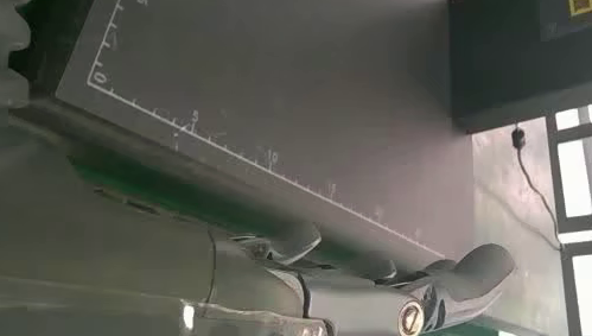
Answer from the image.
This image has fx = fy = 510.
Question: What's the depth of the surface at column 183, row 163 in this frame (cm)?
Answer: 22.0 cm

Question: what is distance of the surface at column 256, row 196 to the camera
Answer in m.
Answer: 0.248 m

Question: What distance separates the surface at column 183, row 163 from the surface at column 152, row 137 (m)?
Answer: 0.018 m

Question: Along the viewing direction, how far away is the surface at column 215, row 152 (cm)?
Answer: 23.0 cm

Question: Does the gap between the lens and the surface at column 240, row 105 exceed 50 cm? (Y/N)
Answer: N

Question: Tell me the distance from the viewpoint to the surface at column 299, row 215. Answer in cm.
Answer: 26.6 cm

